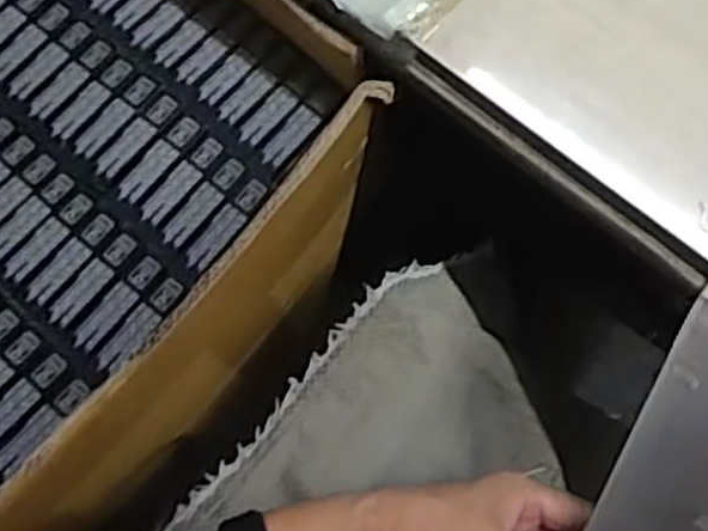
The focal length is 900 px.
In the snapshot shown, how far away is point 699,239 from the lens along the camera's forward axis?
40.1cm

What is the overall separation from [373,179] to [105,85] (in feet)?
0.576

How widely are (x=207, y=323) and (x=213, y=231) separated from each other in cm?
6.3

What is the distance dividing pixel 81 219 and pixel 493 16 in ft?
0.855

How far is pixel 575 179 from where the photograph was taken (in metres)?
0.425

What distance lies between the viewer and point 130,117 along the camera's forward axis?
1.792 feet

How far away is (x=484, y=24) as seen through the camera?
0.445 m

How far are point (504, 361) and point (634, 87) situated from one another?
0.210m

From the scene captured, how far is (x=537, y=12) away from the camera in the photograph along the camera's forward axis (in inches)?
17.41

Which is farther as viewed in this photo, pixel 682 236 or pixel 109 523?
pixel 109 523

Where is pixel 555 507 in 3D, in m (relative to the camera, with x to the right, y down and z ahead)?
(0.111, 0.131, 0.486)

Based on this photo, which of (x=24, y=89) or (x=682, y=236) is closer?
(x=682, y=236)

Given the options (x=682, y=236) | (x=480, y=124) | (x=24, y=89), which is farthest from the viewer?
(x=24, y=89)

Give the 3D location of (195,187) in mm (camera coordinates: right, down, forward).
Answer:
(-89, -46, 528)

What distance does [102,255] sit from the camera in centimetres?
52.5

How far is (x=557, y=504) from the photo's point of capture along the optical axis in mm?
487

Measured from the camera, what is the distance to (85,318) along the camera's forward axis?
51.6cm

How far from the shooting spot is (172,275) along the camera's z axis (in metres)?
0.517

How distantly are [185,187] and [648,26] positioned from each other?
272 mm

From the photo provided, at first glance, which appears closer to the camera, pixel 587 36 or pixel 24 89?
pixel 587 36

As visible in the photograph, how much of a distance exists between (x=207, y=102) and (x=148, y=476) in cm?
23.3

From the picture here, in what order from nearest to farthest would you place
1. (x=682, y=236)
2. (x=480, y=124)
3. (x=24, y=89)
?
1. (x=682, y=236)
2. (x=480, y=124)
3. (x=24, y=89)

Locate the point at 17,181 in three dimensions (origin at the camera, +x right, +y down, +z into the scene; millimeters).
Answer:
(-193, -51, 547)
